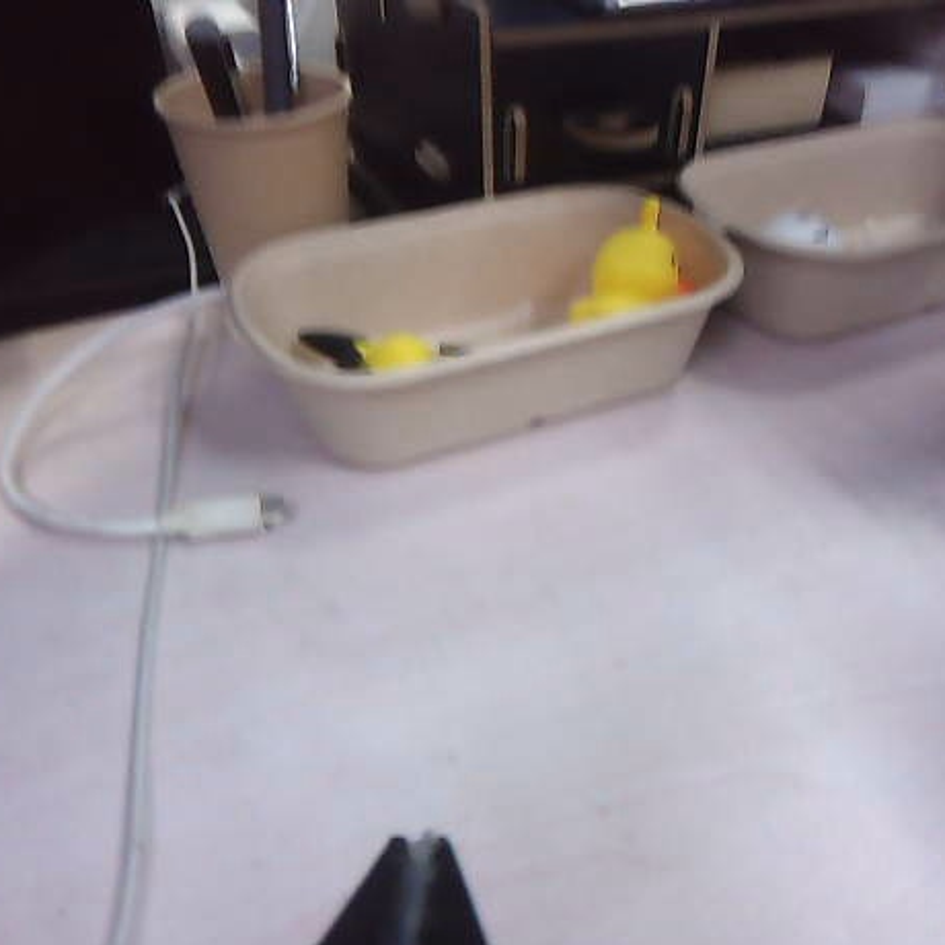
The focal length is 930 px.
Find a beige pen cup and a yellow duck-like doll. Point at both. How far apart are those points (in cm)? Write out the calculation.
Beige pen cup: pixel (266, 173), depth ≈ 35.2 cm
Yellow duck-like doll: pixel (635, 272), depth ≈ 35.8 cm
Gap in the image plane ≈ 14.4 cm
Depth gap = 35.8 − 35.2 = 0.6 cm
Distance = √(gap in the image plane² + depth gap²) = √(14.4² + 0.6²) = 14.4 cm
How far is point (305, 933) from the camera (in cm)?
20.4
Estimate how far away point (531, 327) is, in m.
0.404
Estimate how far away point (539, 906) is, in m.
0.208
